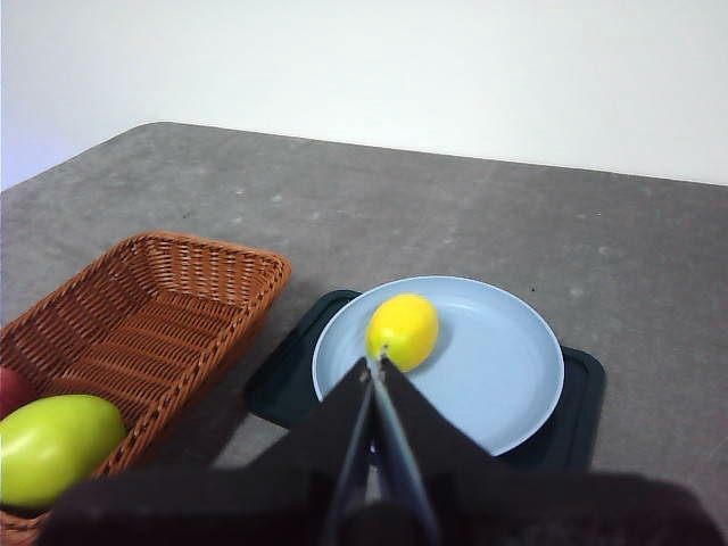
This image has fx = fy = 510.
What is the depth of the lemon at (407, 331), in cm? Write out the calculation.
Real size: about 5.7 cm
Opposite edges: (372, 316), (435, 343)
Size in pixels = sqrt((435 - 372)^2 + (343 - 316)^2) = 69 px
Distance = focal length * real size / size in pixels = 510 * 5.7 / 69 = 42.1 cm
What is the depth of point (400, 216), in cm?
65.3
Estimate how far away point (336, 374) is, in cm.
43.0
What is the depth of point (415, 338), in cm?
40.9
